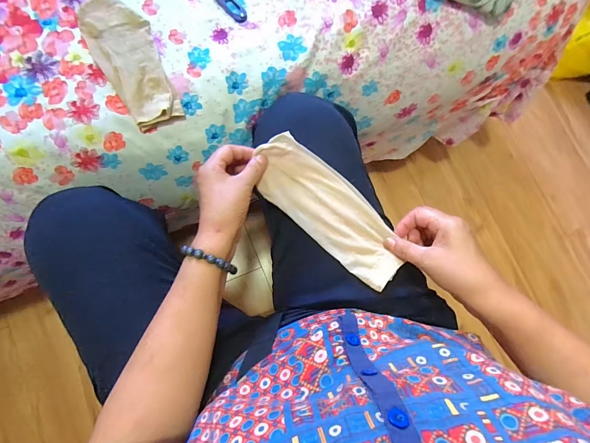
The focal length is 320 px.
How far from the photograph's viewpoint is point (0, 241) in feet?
1.434

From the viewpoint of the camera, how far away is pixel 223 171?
35.6 centimetres

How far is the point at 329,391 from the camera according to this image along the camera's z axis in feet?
0.859

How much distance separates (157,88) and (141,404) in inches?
14.53

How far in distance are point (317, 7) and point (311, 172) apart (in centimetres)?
23.9

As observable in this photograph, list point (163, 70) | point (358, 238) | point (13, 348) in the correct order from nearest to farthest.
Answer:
point (358, 238) < point (163, 70) < point (13, 348)

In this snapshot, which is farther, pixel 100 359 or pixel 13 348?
pixel 13 348

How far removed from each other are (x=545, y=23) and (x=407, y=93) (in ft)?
0.785

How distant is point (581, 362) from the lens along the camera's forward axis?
0.995 ft

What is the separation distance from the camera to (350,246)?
375 millimetres

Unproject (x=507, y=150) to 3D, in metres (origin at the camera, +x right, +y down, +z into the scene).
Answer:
(0.631, -0.209, 0.996)

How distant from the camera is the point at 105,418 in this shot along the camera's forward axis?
25.8cm

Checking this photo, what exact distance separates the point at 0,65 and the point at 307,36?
0.394 m

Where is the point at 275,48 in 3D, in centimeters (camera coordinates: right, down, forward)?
(-2.8, -23.2, 43.5)

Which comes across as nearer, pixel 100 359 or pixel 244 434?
pixel 244 434

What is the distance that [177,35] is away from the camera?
0.423 m

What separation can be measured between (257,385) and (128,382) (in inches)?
4.54

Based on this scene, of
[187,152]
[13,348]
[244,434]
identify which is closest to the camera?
[244,434]

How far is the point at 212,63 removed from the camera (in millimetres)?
427

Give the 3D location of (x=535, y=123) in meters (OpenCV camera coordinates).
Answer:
(0.712, -0.291, 1.001)

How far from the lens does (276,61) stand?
435 mm

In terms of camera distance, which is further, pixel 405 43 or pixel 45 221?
pixel 405 43

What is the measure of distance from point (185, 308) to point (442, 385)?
0.736ft
